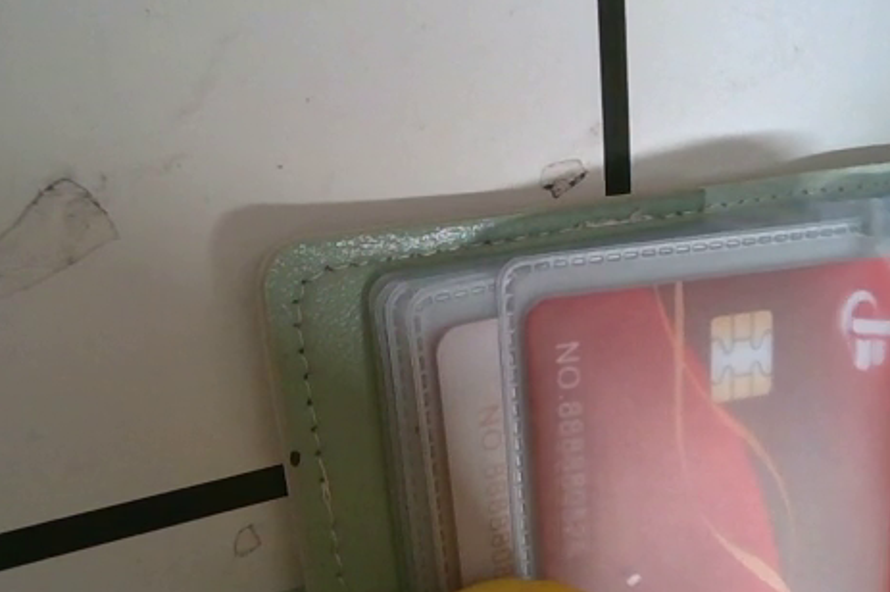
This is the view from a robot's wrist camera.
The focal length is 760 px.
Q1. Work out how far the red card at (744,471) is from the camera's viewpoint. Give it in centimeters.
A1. 9.4 centimeters

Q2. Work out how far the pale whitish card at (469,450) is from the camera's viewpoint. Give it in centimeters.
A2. 8.6 centimeters

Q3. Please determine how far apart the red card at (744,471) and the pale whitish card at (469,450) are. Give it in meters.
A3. 0.035 meters

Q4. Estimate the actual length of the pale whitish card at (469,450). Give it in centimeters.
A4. 3.0 centimeters

